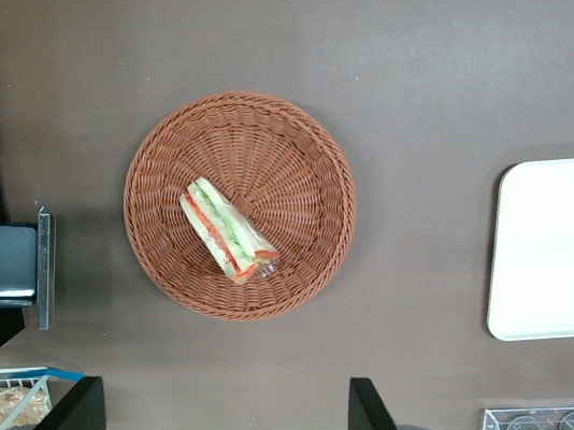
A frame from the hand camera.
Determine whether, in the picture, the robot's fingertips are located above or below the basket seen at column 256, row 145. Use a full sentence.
In the picture, the robot's fingertips are below the basket seen at column 256, row 145.
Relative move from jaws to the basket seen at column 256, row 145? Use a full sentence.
The gripper-frame move from the fingertips to the basket seen at column 256, row 145 is 0.009 meters to the right, 0.124 meters up and 0.405 meters forward.
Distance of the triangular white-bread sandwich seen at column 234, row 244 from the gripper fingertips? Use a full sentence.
The gap from the gripper tips to the triangular white-bread sandwich seen at column 234, row 244 is around 0.332 meters.
